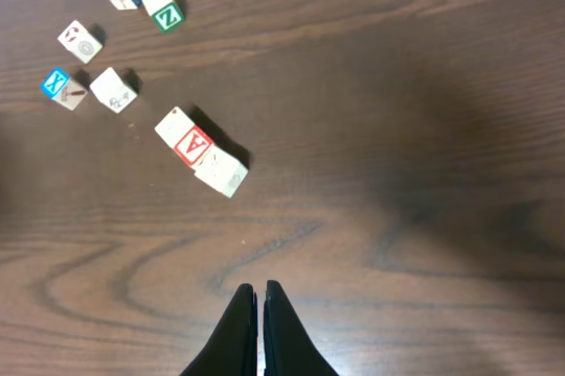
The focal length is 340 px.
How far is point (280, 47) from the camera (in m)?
0.340
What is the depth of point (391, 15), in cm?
31.6
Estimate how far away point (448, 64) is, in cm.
29.0
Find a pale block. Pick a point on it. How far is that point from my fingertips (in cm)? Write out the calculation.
Where the fingertips would meet: at (252, 311), depth: about 9.5 cm
Pale block: at (222, 171), depth: about 28.8 cm
Forward = object depth - fingertip depth = 28.8 - 9.5 = 19.3 cm
Right of the fingertips: about -2.6 cm
Down from the fingertips: about -4.7 cm
Straight-line distance = sqrt(forward^2 + right^2 + down^2) = sqrt(19.3^2 + (-2.6)^2 + (-4.7)^2) = 20.0 cm
